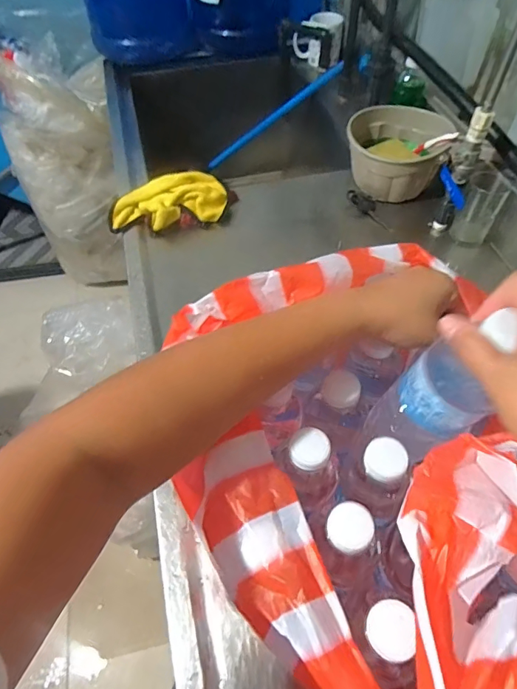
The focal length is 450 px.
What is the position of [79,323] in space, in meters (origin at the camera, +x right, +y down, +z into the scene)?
(-0.448, -0.055, 1.123)

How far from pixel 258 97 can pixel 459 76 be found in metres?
0.64

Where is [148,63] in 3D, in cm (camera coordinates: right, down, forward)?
(-27.0, -68.6, 107.2)

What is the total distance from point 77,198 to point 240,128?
0.53 metres

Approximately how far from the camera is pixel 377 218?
797mm

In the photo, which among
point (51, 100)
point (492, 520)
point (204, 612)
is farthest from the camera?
point (51, 100)

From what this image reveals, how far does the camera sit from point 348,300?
1.087 feet

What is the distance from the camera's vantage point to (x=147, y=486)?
0.937 feet

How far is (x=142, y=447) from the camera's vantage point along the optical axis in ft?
0.89

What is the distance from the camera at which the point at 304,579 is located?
0.28 m

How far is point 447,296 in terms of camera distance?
359 mm

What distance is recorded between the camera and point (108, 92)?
3.325ft

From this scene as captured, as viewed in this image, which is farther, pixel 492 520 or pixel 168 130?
pixel 168 130

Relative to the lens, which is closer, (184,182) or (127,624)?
(184,182)

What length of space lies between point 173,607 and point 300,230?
2.010 feet

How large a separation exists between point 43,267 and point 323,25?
1.31 m

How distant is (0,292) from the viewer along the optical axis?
1728 mm

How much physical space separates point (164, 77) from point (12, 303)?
1081 mm

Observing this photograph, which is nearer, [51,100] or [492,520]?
[492,520]

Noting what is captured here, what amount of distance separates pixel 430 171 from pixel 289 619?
0.70 meters

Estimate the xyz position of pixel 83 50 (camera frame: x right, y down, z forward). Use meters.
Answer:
(-0.507, -0.854, 1.275)

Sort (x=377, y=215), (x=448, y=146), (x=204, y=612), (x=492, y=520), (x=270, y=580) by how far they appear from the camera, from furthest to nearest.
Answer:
(x=377, y=215) → (x=448, y=146) → (x=204, y=612) → (x=270, y=580) → (x=492, y=520)

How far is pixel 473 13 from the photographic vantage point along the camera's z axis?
74.5cm
